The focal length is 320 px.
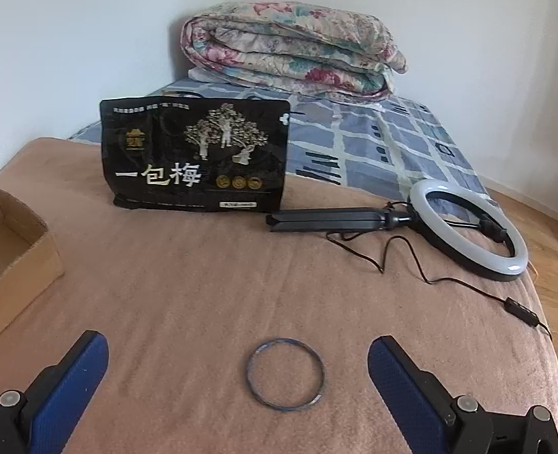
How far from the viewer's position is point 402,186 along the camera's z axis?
1.887 ft

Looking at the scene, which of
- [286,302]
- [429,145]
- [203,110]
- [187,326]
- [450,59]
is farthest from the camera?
[450,59]

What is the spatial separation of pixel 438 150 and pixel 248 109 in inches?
27.62

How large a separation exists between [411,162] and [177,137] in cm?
54.6

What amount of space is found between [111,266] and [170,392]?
0.163m

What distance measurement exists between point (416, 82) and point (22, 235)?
5.072ft

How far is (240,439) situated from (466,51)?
1.628 m

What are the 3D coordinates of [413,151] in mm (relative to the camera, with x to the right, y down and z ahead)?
(358, -197, 757)

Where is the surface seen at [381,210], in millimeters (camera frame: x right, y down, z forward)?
(144, -24, 425)

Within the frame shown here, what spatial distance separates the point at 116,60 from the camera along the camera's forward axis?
679 millimetres

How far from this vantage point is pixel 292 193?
457 mm

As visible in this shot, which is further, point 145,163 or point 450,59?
point 450,59

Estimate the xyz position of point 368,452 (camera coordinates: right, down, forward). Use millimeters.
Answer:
(80, 178, 200)

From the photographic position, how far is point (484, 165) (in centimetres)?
141.7

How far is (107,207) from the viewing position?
385 mm

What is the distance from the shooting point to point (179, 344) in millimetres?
253

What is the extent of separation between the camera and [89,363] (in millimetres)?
82

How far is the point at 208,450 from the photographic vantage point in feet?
0.608

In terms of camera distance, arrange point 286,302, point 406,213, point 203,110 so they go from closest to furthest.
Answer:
point 286,302
point 203,110
point 406,213

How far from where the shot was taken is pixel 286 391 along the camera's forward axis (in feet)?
0.773

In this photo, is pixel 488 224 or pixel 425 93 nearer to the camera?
pixel 488 224

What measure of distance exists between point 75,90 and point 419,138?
3.101 feet

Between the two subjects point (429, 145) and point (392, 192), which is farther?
point (429, 145)
